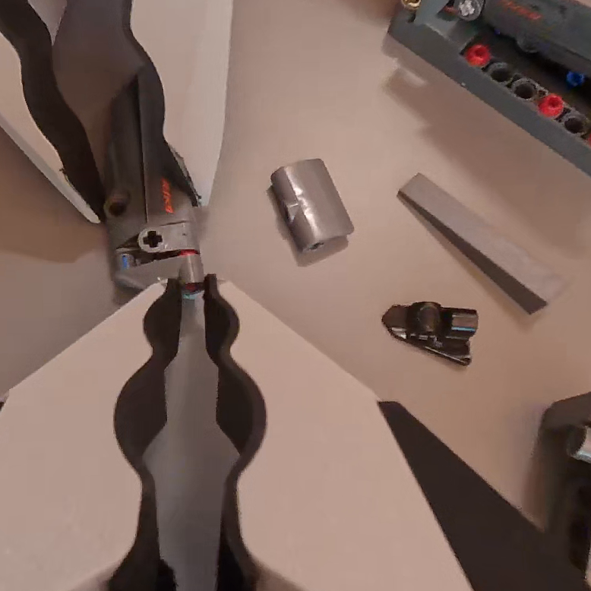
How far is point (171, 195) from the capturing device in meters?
0.160

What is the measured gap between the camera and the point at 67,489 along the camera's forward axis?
7.3cm

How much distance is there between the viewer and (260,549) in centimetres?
7.0

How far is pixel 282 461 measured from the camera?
83mm

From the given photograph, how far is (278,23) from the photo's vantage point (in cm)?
19.7

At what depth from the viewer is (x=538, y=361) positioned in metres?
0.171
